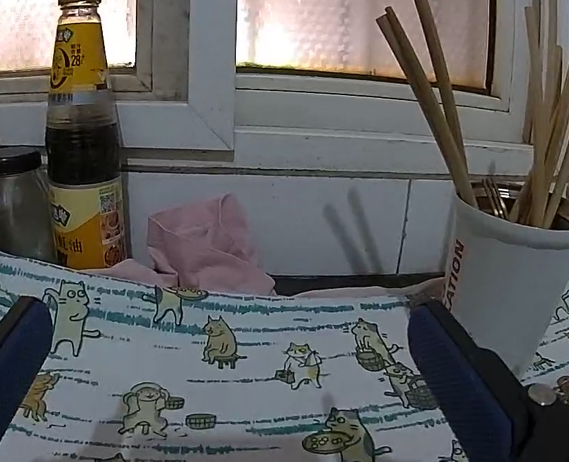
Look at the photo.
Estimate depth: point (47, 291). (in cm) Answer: 23.4cm
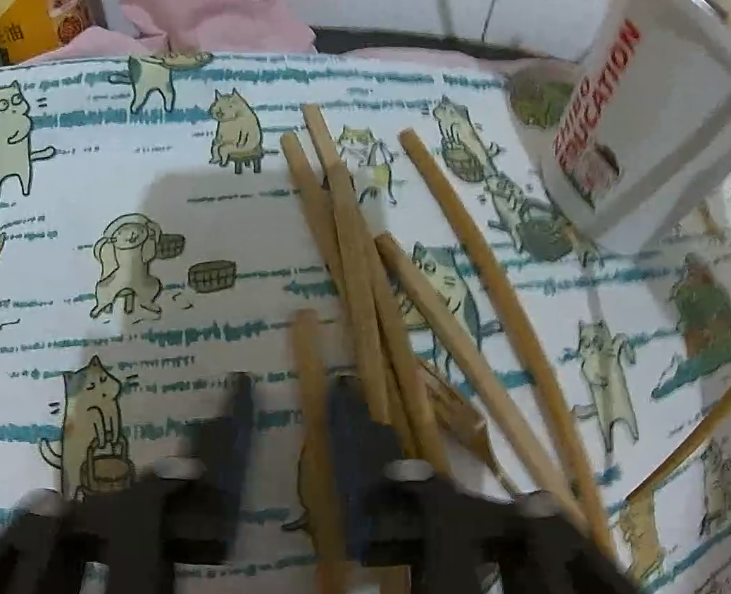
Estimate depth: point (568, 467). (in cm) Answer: 12.8cm
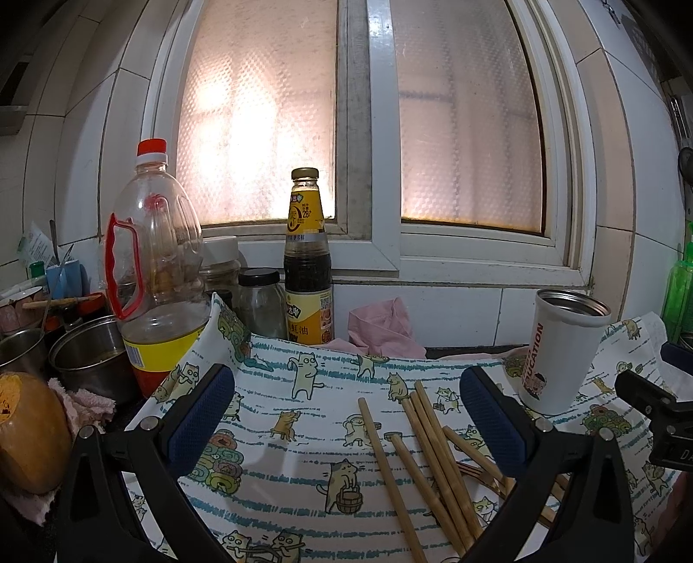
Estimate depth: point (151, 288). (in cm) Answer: 18.2cm
